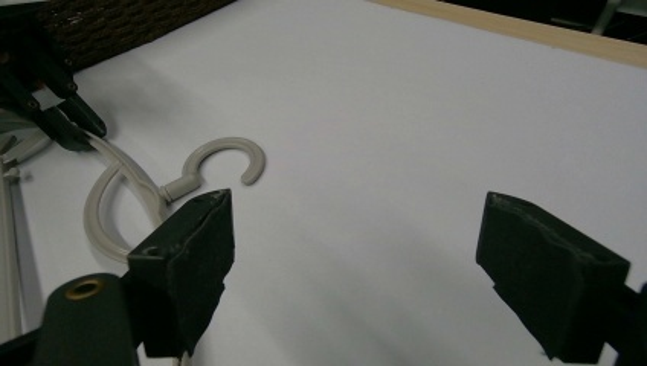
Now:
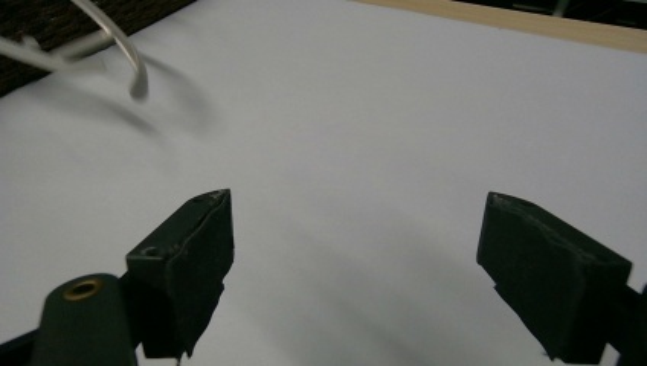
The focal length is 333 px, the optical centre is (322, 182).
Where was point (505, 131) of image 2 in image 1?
[558, 158]
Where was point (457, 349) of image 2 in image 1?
out of view
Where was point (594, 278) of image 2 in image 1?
on the gripper
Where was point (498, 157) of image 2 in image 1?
[550, 185]
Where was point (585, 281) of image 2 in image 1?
on the gripper
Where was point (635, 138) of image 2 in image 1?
out of view
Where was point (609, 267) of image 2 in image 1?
on the gripper
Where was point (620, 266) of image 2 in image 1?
on the gripper
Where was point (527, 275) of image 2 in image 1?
on the gripper
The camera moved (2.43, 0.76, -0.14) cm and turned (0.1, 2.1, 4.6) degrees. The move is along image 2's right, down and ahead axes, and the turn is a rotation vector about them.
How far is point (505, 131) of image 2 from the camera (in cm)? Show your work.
Match in image 1: (558, 158)
Lens distortion: small
Corrected for the turn = (558, 158) rotated by (-0.1, -2.1, -4.6) degrees = (538, 141)
Parallax in x = 538 - 505 = 33 px
Pixels from centre = 538 - 322 = 216 px
Depth = (focal length · move right - pixels from centre · move ahead) / parallax = (333 · 2.43 - 216 · (-0.14)) / 33 = (809.19 - (-30.24)) / 33 = 839.43 / 33 = 25.4 cm
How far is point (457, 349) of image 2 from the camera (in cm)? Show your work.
Match in image 1: out of view, so can't triangulate
Estimated depth ≈ 16.6 cm
